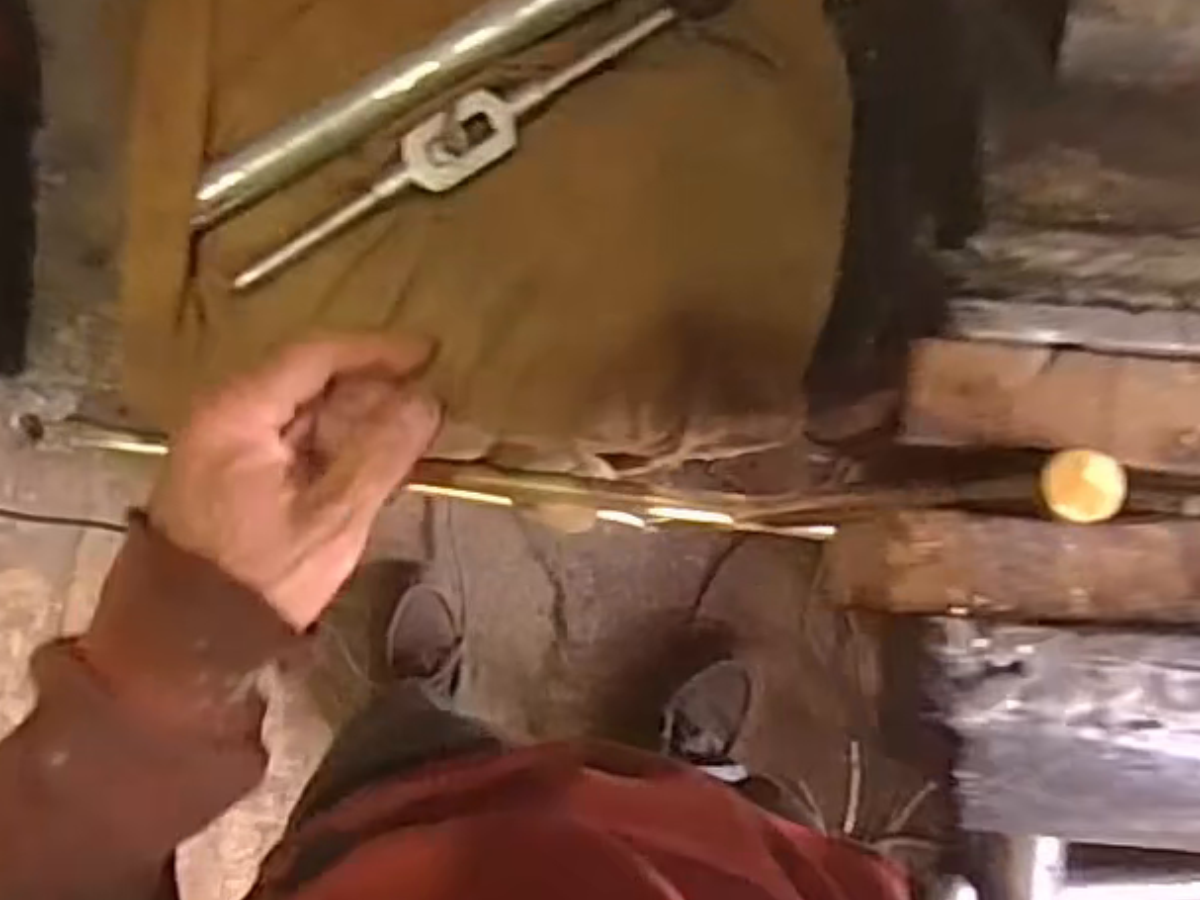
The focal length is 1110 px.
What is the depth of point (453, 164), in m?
0.45
